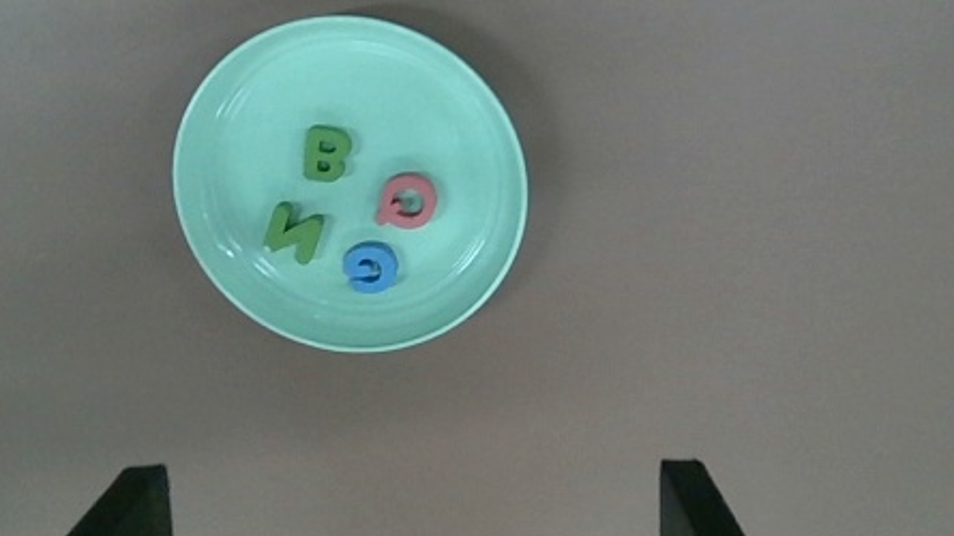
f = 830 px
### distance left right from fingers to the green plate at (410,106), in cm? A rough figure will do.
2cm to the left

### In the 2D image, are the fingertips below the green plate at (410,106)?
Yes

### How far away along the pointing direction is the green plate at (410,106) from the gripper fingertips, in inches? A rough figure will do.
Roughly 12in

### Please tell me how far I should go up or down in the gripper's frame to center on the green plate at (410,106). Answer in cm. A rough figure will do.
6cm up

